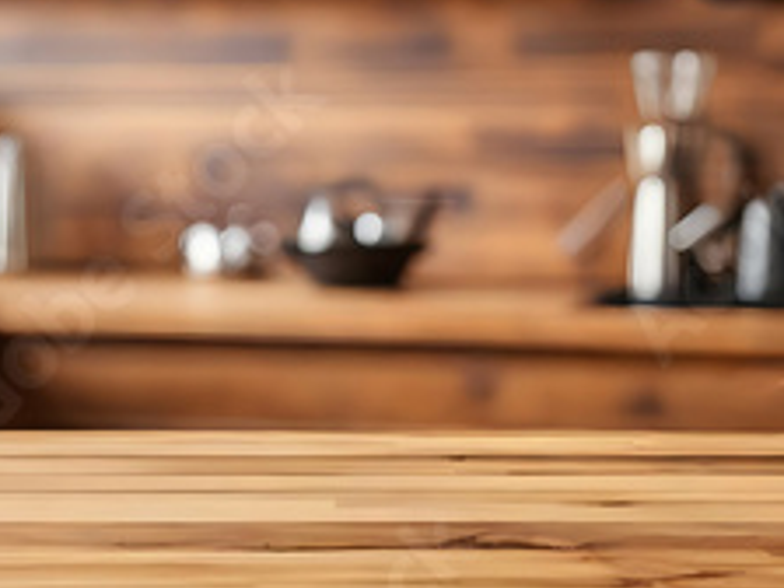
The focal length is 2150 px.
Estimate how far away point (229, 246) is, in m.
4.49
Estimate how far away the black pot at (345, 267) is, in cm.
413.3
